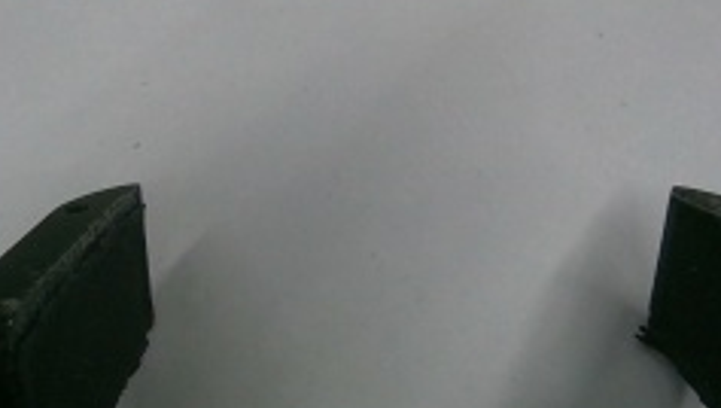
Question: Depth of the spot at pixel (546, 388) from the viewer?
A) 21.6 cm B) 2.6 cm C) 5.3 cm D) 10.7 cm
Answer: D

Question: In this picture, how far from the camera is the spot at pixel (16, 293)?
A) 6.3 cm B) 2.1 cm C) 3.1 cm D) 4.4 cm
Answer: A

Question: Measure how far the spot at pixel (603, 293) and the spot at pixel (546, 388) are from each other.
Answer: 2.0 cm

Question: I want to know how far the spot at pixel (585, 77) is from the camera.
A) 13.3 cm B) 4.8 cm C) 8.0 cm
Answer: A

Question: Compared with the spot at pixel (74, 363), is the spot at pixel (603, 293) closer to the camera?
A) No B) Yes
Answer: A

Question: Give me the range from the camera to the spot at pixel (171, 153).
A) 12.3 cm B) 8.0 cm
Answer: A

